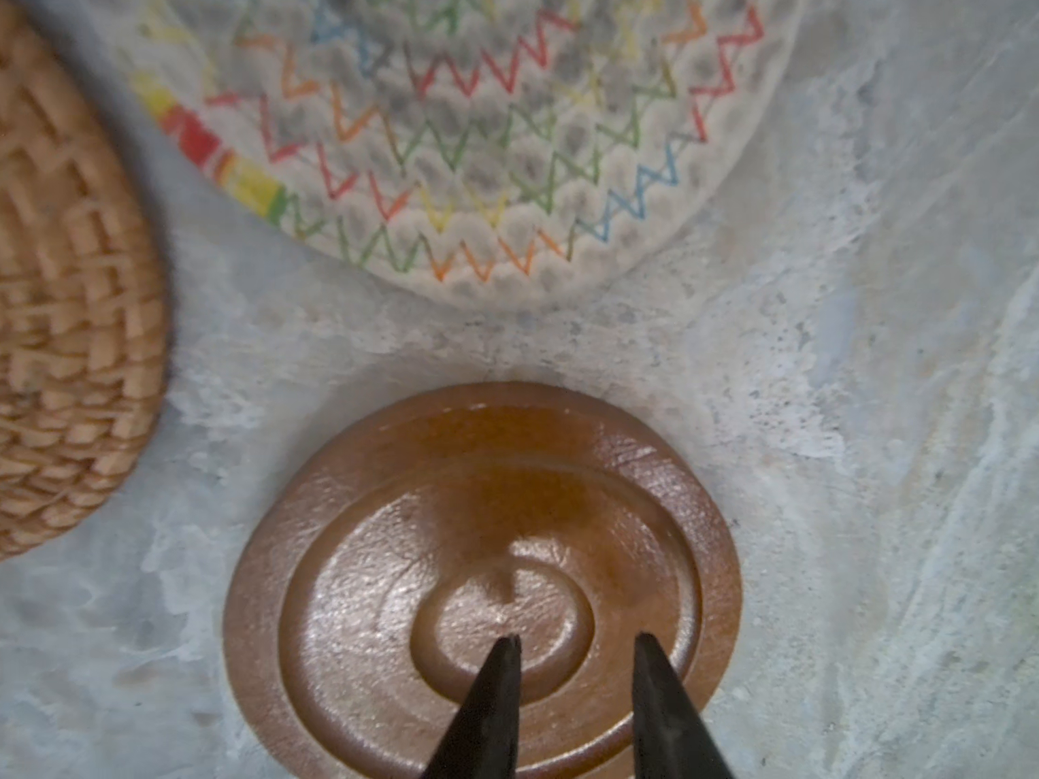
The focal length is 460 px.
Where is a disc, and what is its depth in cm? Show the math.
Location: (483, 529)
Edges: (233, 580), (741, 580)
Size in pixels = 741 - 233 = 508 px
Actual size ≈ 10.8 cm
Distance = focal length × actual size / size in pixels = 460 × 10.8 / 508 = 9.8 cm
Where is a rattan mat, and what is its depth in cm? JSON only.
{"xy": [30, 315], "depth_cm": 7.1}
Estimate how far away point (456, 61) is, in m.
0.067
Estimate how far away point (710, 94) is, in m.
0.075
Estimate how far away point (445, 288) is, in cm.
7.7
